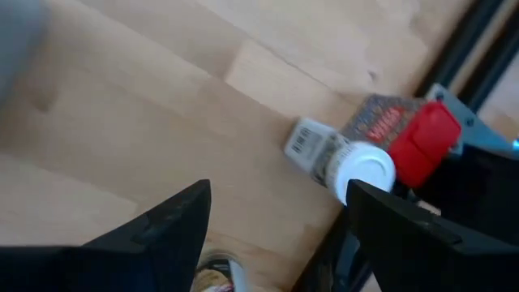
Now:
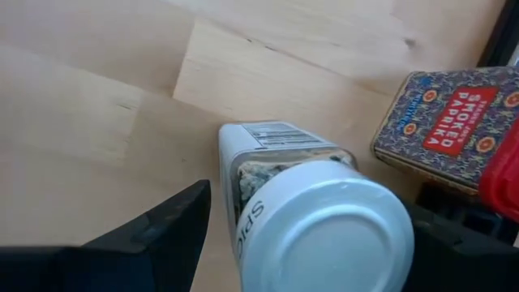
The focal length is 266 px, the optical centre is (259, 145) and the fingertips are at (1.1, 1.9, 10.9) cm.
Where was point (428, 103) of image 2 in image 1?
[374, 113]
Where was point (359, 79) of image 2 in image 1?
[339, 92]
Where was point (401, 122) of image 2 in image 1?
[358, 122]
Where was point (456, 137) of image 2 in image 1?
[382, 132]
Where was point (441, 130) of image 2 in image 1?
[376, 128]
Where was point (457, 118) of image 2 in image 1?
[385, 123]
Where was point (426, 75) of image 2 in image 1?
[377, 97]
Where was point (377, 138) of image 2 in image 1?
[343, 130]
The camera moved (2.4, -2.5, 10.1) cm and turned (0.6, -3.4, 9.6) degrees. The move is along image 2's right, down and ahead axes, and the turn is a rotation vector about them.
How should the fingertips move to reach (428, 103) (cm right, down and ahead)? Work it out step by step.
Same point in image 1: (374, 113)
Lens distortion: small
Corrected for the turn = (374, 113) rotated by (-0.6, 3.4, -9.6) degrees = (386, 94)
Disparity in x = 386 - 428 = -42 px
Pixels from centre = 386 - 259 = 127 px
Depth = (focal length × move right - pixels from centre × move ahead) / disparity = (266 × 2.4 - 127 × 10.1) / (-42) = (638.4 - 1282.7) / (-42) = -644.3 / (-42) = 15.3 cm
Right of the camera = (x - centre x) × depth / focal length = (428 - 259) × 15.3 / 266 = 9.7 cm
Down from the camera = (y - centre y) × depth / focal length = (103 - 145) × 15.3 / 266 = -2.4 cm
Offset = (right, down, depth) - fingertips = (9.7, -2.4, 15.3) - (1.1, 1.9, 10.9) = (8.6, -4.3, 4.4) cm
Between the fingers? no
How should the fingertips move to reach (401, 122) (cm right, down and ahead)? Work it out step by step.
Same point in image 1: (358, 122)
Lens distortion: small
Corrected for the turn = (358, 122) rotated by (-0.6, 3.4, -9.6) degrees = (371, 106)
Disparity in x = 371 - 401 = -30 px
Pixels from centre = 371 - 259 = 112 px
Depth = (focal length × move right - pixels from centre × move ahead) / disparity = (266 × 2.4 - 112 × 10.1) / (-30) = (638.4 - 1131.2) / (-30) = -492.8 / (-30) = 16.4 cm
Right of the camera = (x - centre x) × depth / focal length = (401 - 259) × 16.4 / 266 = 8.8 cm
Down from the camera = (y - centre y) × depth / focal length = (122 - 145) × 16.4 / 266 = -1.4 cm
Offset = (right, down, depth) - fingertips = (8.8, -1.4, 16.4) - (1.1, 1.9, 10.9) = (7.7, -3.3, 5.5) cm
Between the fingers? no
